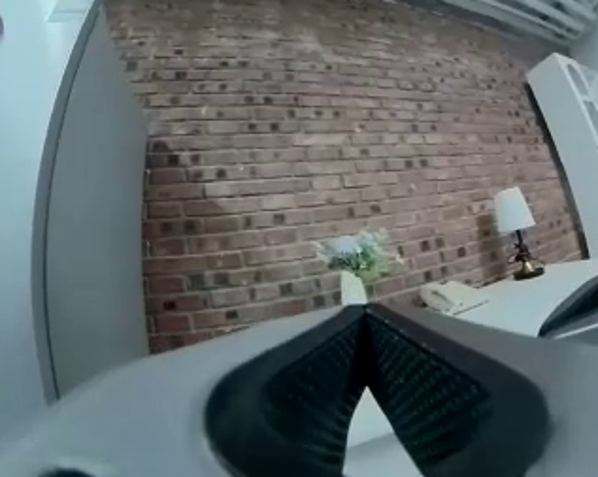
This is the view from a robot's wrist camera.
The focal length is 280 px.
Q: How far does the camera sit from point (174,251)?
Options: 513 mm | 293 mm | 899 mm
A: 899 mm
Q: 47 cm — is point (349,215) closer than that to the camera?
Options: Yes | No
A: No
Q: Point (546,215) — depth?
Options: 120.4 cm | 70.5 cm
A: 120.4 cm
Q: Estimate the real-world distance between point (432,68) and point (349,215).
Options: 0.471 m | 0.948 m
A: 0.948 m
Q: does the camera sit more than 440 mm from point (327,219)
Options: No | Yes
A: Yes
